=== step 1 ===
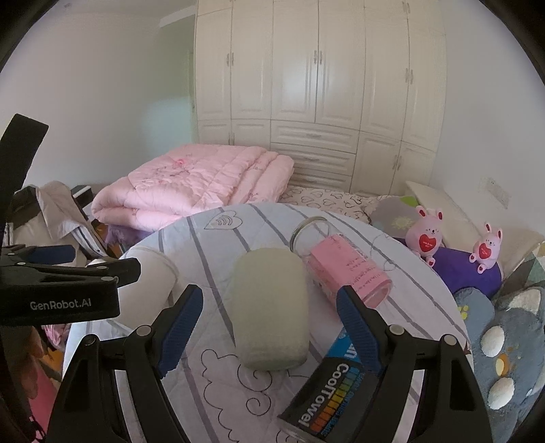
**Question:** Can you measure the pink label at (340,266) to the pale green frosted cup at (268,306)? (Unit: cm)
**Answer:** 9.2 cm

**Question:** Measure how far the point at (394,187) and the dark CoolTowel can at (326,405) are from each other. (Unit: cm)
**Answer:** Looks like 199.2 cm.

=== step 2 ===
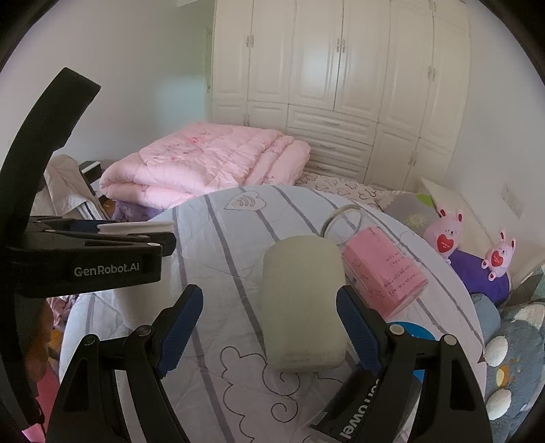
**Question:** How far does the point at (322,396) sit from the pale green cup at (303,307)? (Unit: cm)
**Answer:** About 8.8 cm apart.

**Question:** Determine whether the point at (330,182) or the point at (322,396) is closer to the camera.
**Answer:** The point at (322,396) is nearer the lens.

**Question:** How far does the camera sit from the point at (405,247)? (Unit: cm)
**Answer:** 27.8 cm or so.

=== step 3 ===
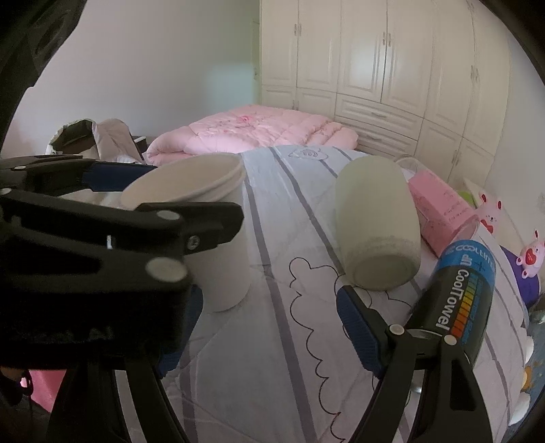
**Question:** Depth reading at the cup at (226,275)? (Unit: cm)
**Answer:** 11.5 cm, roughly.

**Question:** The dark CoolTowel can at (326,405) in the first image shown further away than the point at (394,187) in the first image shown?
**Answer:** No.

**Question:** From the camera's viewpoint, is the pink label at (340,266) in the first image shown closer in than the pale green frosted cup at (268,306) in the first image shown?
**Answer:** No.

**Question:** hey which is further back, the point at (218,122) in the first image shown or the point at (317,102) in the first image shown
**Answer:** The point at (218,122) in the first image shown is farther.

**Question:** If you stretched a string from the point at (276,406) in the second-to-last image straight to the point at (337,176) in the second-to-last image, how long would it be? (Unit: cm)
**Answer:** About 189.8 cm, straight-line.

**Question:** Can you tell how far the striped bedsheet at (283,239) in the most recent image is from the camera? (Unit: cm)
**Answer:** 19.2 cm.

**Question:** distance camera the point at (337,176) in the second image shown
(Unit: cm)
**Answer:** Roughly 179.5 cm from the viewpoint.

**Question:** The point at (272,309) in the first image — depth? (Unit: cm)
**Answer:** 16.0 cm or so.

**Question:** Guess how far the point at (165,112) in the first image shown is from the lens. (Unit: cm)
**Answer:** About 234.1 cm.

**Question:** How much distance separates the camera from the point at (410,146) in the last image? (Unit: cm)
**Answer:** About 136.1 cm.

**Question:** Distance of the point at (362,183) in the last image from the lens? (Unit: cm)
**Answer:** Roughly 15.3 cm.

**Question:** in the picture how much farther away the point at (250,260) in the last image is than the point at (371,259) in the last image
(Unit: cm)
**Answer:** 4.8 cm.

